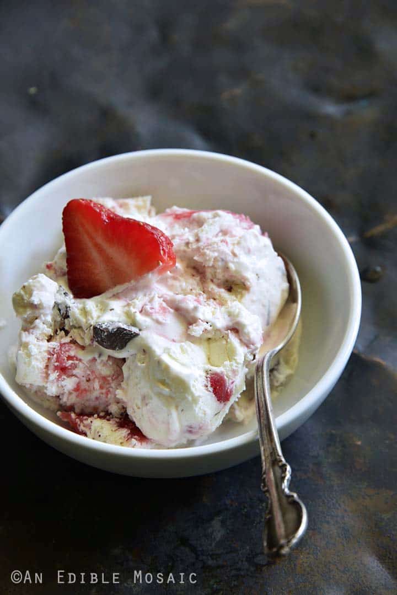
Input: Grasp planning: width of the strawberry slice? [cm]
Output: About 3 cm, judging by the image.
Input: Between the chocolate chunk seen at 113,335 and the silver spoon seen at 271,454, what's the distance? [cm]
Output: Straight line: 8 cm.
